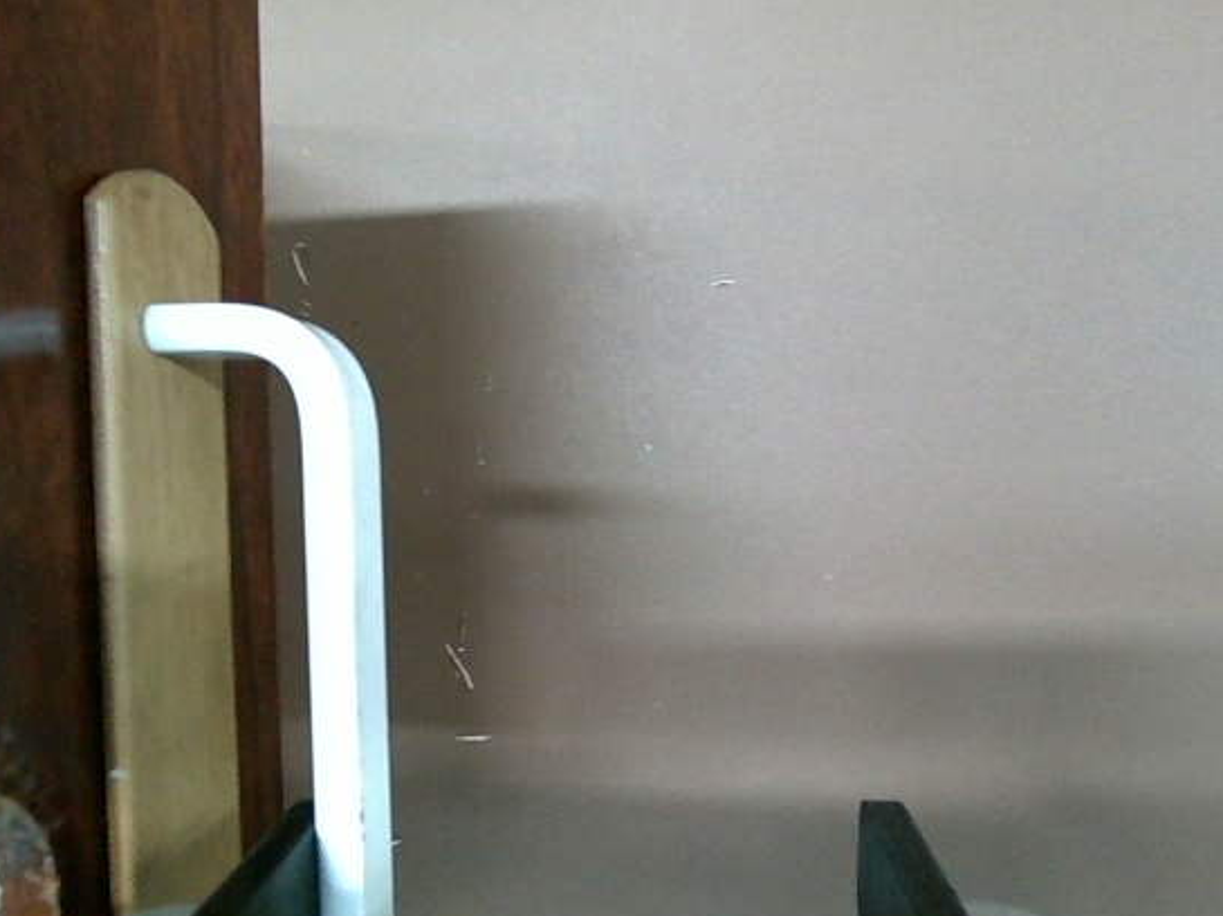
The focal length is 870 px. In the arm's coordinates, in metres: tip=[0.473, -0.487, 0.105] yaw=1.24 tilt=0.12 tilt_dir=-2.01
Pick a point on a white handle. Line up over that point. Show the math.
White handle: pixel (326, 380)
Spot straight below the gripper: (672, 661)
Gap right in the picture ≈ -0.036 m
Gap up in the picture ≈ 0.082 m
Picture right, in the arm's axes = (cos(yaw), sin(yaw)) = (cos(1.24), sin(1.24)) = (0.325, 0.946)
Picture up, in the arm's axes = (-sin(yaw), cos(yaw)) = (-0.946, 0.325)
Move = gap right · picture right + gap up · picture up = -0.036 · (0.325, 0.946) + 0.082 · (-0.946, 0.325) = (-0.089, -0.007) m
Goal = tip + move = (0.473, -0.487) + (-0.089, -0.007) = (0.384, -0.494) m
Length of the move = √((-0.089)² + (-0.007)²) = 0.089 m
Already lined up (within 0.02 m)? 0.089 ≥ 0.02, so no
